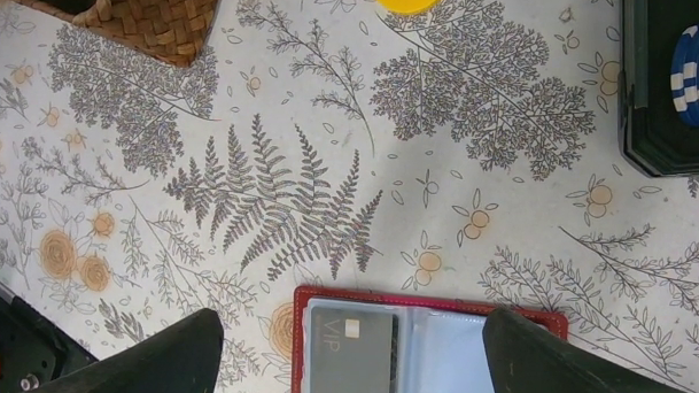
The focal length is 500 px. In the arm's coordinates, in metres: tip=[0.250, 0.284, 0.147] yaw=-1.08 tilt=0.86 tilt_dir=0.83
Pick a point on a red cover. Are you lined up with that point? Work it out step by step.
Red cover: at (436, 303)
Where the gripper would land if lowered vertically: (447, 269)
Error right in the picture ≈ -0.005 m
Error up in the picture ≈ -0.019 m
Picture right, in the arm's axes = (cos(yaw), sin(yaw)) = (cos(-1.08), sin(-1.08)) = (0.471, -0.882)
Picture up, in the arm's axes = (-sin(yaw), cos(yaw)) = (0.882, 0.471)
Move = error right × picture right + error up × picture up = -0.005 × (0.471, -0.882) + (-0.019) × (0.882, 0.471) = (-0.019, -0.005) m
New position = tip + move = (0.250, 0.284) + (-0.019, -0.005) = (0.231, 0.279) m
Length of the move = √((-0.019)² + (-0.005)²) = 0.01965 m
Lined up (within 0.02 m)? 0.01965 < 0.02, so yes
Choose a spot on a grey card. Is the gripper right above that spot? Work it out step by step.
Grey card: at (351, 334)
Where the gripper would land if lowered vertically: (447, 269)
Error right in the picture ≈ -0.054 m
Error up in the picture ≈ -0.038 m
Picture right, in the arm's axes = (cos(yaw), sin(yaw)) = (cos(-1.08), sin(-1.08)) = (0.471, -0.882)
Picture up, in the arm's axes = (-sin(yaw), cos(yaw)) = (0.882, 0.471)
Move = error right × picture right + error up × picture up = -0.054 × (0.471, -0.882) + (-0.038) × (0.882, 0.471) = (-0.059, 0.030) m
New position = tip + move = (0.250, 0.284) + (-0.059, 0.030) = (0.191, 0.314) m
Length of the move = √((-0.059)² + 0.030²) = 0.066 m
Lined up (within 0.02 m)? 0.066 ≥ 0.02, so no
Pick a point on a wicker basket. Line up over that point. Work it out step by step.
Wicker basket: at (148, 10)
Where the gripper would land if lowered vertically: (447, 269)
Error right in the picture ≈ -0.155 m
Error up in the picture ≈ 0.146 m
Picture right, in the arm's axes = (cos(yaw), sin(yaw)) = (cos(-1.08), sin(-1.08)) = (0.471, -0.882)
Picture up, in the arm's axes = (-sin(yaw), cos(yaw)) = (0.882, 0.471)
Move = error right × picture right + error up × picture up = -0.155 × (0.471, -0.882) + 0.146 × (0.882, 0.471) = (0.056, 0.205) m
New position = tip + move = (0.250, 0.284) + (0.056, 0.205) = (0.306, 0.489) m
Length of the move = √(0.056² + 0.205²) = 0.213 m
Already lined up (within 0.02 m)? 0.213 ≥ 0.02, so no
